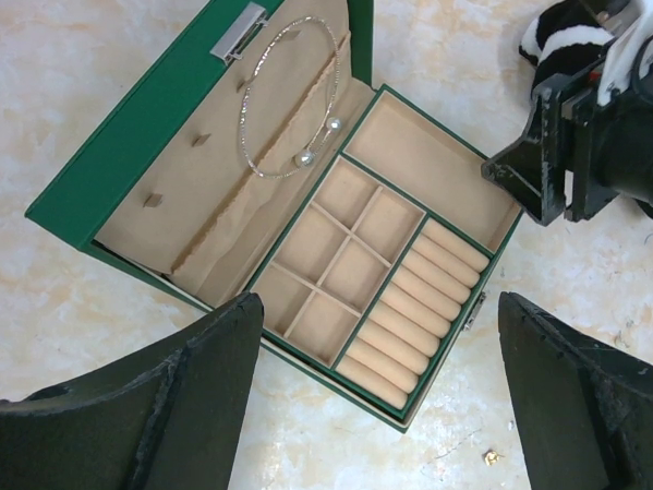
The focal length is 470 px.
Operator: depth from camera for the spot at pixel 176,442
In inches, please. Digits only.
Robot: 3.6
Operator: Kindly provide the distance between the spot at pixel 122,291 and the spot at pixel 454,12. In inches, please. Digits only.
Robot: 16.8
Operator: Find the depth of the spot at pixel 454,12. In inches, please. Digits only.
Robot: 19.4
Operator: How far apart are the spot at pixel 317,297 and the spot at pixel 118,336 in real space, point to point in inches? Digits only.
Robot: 6.5
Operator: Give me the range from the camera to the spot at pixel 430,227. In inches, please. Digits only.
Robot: 15.2
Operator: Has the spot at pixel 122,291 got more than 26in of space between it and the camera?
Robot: no
